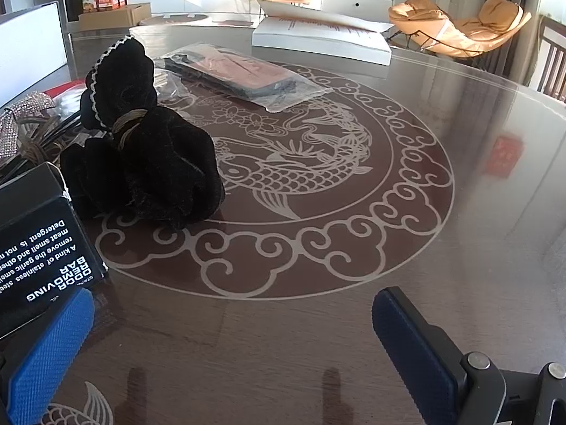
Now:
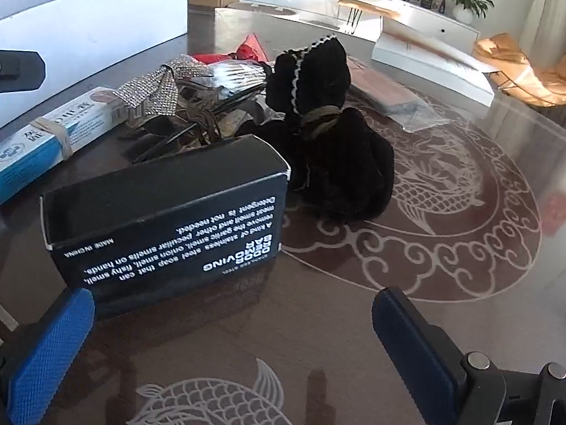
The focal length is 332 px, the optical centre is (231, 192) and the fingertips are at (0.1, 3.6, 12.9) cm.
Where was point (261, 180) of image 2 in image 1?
[37, 208]
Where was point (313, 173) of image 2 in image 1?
[131, 184]
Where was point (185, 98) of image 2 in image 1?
[27, 135]
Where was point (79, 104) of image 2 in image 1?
out of view
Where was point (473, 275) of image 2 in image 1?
[352, 256]
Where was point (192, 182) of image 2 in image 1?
out of view
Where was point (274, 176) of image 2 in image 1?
[50, 201]
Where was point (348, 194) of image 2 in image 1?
[161, 198]
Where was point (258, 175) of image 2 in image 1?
[35, 204]
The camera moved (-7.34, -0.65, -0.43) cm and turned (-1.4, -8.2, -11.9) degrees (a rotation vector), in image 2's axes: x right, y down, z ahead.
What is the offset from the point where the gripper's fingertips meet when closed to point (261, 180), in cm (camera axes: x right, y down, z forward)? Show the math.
In image 1: (37, 208)
Lens distortion: too large to triangulate
Estimated depth ≈ 13.3 cm
Right of the camera = (x - centre x) × depth / focal length = (261 - 231) × 13.3 / 332 = 1.2 cm
Down from the camera = (y - centre y) × depth / focal length = (180 - 192) × 13.3 / 332 = -0.5 cm
From the fingertips = (right, down, depth) - fingertips = (1.2, -0.5, 13.3) - (0.1, 3.6, 12.9) = (1.1, -4.1, 0.4) cm
Between the fingers? no
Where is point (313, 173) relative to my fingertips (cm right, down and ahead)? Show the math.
In image 1: (131, 184)
Lens distortion: small
With the camera's turn undone = (131, 184) rotated by (1.4, 8.2, 11.9) degrees = (185, 161)
Shift in x = 185 - 313 = -128 px
Pixels from centre = 185 - 231 = -46 px
Depth = (focal length × move right - pixels from centre × move ahead) / shift = (332 × (-7.34) - (-46) × (-0.43)) / (-128) = (-2436.88 - 19.78) / (-128) = -2456.66 / (-128) = 19.2 cm
Right of the camera ≈ 4.9 cm
Down from the camera ≈ -1.1 cm
From the fingertips = (right, down, depth) - fingertips = (4.9, -1.1, 19.2) - (0.1, 3.6, 12.9) = (4.8, -4.7, 6.3) cm
Between the fingers? no
